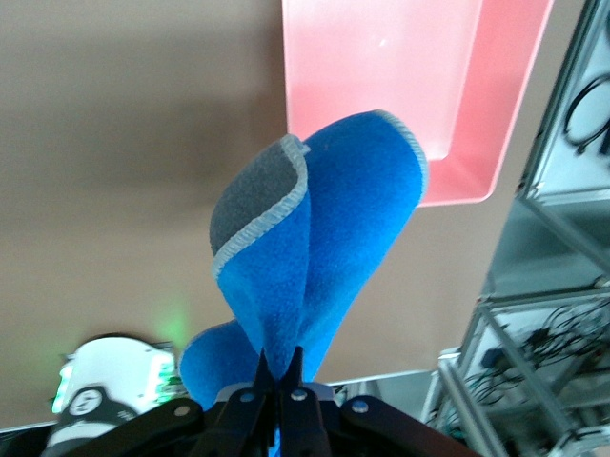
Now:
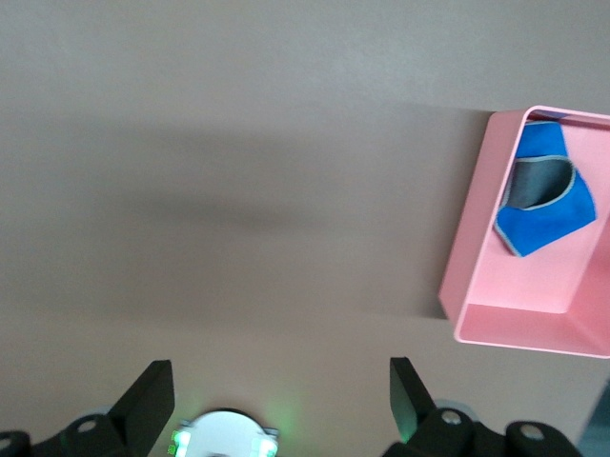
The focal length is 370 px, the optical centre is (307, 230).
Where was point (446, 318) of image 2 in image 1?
hidden
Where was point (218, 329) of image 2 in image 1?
[52, 258]
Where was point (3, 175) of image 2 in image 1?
out of view
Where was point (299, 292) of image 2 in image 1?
[123, 196]
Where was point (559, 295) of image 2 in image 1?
[437, 138]
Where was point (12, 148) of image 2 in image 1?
out of view
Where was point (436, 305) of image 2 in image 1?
hidden
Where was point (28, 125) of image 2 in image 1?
out of view
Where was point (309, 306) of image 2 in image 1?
[142, 209]
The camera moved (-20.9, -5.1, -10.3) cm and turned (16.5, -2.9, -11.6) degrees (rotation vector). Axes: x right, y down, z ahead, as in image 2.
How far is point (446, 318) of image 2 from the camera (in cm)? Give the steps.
In image 1: hidden, so can't triangulate
Estimated depth ≈ 62.3 cm
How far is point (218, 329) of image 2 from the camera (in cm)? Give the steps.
In image 1: (52, 258)
Lens distortion: small
With the camera's turn undone = (52, 258) rotated by (-16.5, 2.9, 11.6) degrees = (57, 315)
Shift in x = 57 − 218 = -161 px
Pixels from centre = 57 − 307 = -250 px
Depth = (focal length × move right − pixels from centre × move ahead) ÷ shift = (370 × (-20.9) − (-250) × (-10.3)) ÷ (-161) = (-7733 − 2575) ÷ (-161) = -10308 ÷ (-161) = 64.0 cm
